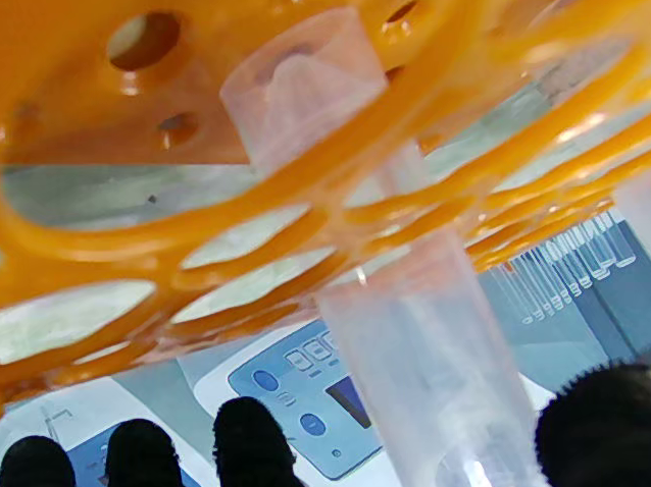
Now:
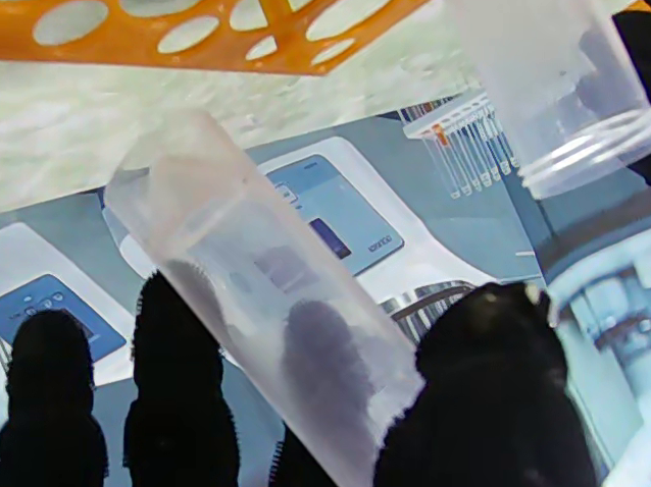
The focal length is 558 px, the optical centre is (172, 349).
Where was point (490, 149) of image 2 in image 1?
[557, 272]
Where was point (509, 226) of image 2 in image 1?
[588, 348]
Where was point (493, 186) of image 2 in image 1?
[565, 309]
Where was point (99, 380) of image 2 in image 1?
out of view
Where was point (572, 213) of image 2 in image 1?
out of view
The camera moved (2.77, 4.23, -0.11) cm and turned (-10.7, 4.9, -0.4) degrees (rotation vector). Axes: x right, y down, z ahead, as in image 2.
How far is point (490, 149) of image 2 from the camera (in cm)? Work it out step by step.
Same point in image 1: (557, 272)
Lens distortion: small
Without the rotation = (557, 272) rotated by (10.7, -4.9, 0.4) degrees = (506, 172)
Disparity in y = 172 − 149 = 23 px
Pixels from centre = 172 − 349 = -177 px
Depth = (focal length × move down − pixels from centre × move ahead) / disparity = (558 × 4.23 − (-177) × (-0.11)) / 23 = (2360.34 − 19.47) / 23 = 2340.87 / 23 = 101.8 cm
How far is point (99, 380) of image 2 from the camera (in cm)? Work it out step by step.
Same point in image 1: out of view, so can't triangulate
Depth by eye ≈ 54.9 cm
